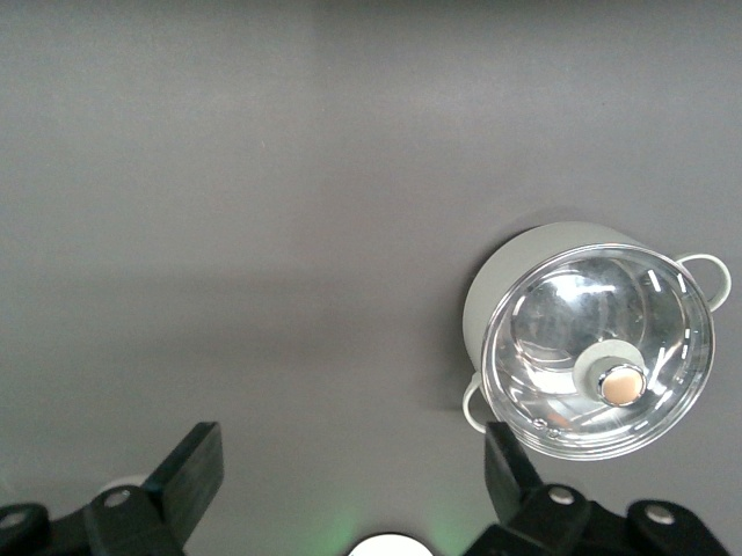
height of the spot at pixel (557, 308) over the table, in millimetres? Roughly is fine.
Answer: 55
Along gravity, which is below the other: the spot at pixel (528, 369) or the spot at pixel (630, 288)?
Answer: spot at pixel (528, 369)
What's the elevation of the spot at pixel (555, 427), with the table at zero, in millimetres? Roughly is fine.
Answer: 118
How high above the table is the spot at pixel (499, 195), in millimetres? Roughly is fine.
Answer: 0
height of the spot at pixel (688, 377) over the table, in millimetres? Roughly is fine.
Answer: 123
